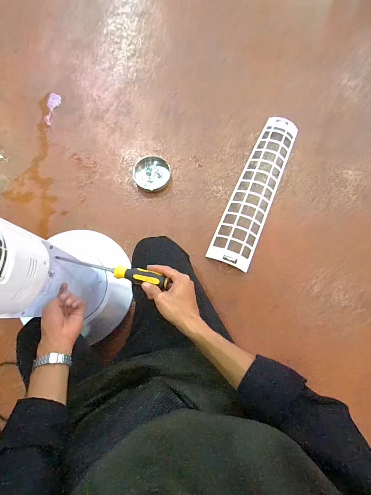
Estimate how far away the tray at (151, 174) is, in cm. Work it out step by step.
Endpoints: (132, 174), (171, 174)
True span ≈ 12.9 cm
Apparent span = 171 − 132 = 39 px
Focal length ≈ 260 px
Depth = focal length × true span ÷ apparent span = 260 × 12.9 ÷ 39 = 86.0 cm
